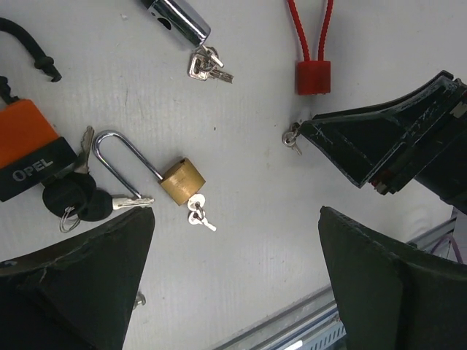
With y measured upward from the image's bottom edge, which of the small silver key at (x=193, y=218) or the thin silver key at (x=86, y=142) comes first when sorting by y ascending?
the small silver key
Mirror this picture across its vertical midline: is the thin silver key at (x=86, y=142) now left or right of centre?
right
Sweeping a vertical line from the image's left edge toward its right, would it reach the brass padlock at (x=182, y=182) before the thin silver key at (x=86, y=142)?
no
